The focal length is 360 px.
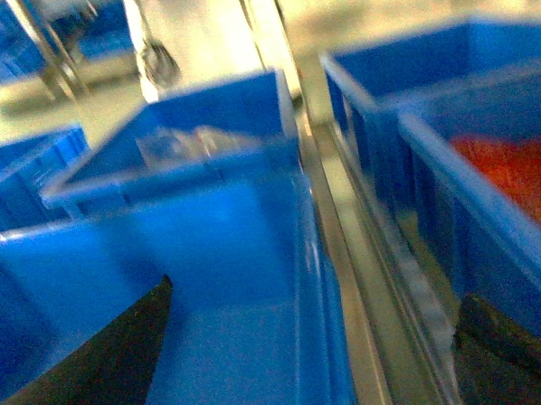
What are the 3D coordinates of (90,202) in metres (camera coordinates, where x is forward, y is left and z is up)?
(0.463, 0.230, -0.001)

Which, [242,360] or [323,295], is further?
[242,360]

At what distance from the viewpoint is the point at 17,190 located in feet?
2.198

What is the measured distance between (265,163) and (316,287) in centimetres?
25.2

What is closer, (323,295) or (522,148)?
(323,295)

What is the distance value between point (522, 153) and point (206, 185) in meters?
0.363

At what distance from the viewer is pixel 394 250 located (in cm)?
47.8

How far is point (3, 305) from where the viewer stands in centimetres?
42.9

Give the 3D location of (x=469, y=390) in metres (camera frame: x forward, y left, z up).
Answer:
(0.087, -0.049, -0.046)

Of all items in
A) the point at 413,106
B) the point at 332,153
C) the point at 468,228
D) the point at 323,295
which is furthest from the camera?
the point at 332,153

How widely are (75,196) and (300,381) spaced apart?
400 mm

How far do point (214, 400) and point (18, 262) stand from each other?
0.266 meters

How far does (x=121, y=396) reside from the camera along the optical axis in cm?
7.4

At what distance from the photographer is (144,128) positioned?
794 millimetres

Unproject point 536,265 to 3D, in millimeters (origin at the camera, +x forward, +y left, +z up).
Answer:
(194, -145, -34)

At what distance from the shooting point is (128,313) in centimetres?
8.4

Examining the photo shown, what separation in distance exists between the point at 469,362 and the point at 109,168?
630 mm

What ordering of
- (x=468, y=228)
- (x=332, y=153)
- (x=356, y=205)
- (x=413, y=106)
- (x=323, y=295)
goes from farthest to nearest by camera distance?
(x=332, y=153) → (x=356, y=205) → (x=413, y=106) → (x=468, y=228) → (x=323, y=295)

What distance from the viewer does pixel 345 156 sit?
2.477ft

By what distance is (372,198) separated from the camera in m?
0.594

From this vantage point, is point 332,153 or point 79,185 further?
point 332,153

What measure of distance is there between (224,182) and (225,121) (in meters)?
0.439

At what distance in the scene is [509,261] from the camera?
0.843 feet
